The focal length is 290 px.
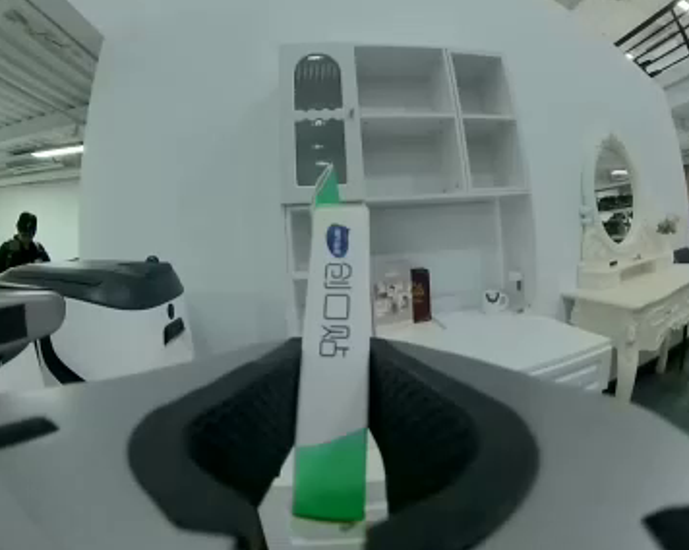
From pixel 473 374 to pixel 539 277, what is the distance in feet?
4.36

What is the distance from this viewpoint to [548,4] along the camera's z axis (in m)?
1.19

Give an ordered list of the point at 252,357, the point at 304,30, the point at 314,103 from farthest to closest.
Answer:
1. the point at 304,30
2. the point at 314,103
3. the point at 252,357

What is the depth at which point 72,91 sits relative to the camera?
1.73m

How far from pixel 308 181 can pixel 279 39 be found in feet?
2.87

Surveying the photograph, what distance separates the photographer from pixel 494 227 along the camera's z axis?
52.49 inches

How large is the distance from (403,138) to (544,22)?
4.567ft

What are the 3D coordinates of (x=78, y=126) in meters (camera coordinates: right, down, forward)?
(-3.114, -1.497, 2.348)

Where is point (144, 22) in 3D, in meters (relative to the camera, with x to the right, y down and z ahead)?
(-1.190, -1.377, 1.059)

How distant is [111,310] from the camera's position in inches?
27.97

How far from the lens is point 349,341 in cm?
10.9

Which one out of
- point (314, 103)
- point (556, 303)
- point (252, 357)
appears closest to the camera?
point (252, 357)

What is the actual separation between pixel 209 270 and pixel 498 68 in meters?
1.63

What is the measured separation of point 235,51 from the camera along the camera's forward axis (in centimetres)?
113.0

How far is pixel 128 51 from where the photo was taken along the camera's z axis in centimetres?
108.6

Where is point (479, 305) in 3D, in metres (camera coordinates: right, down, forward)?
(0.640, 0.163, 1.374)

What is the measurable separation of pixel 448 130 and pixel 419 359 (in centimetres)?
122.9

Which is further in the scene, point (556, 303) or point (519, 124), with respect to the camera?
point (556, 303)

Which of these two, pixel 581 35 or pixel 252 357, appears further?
pixel 581 35

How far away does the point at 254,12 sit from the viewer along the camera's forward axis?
1.10 metres

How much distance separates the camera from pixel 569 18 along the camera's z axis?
120.8cm

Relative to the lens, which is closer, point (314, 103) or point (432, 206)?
point (314, 103)

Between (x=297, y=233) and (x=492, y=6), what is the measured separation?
1.78 meters
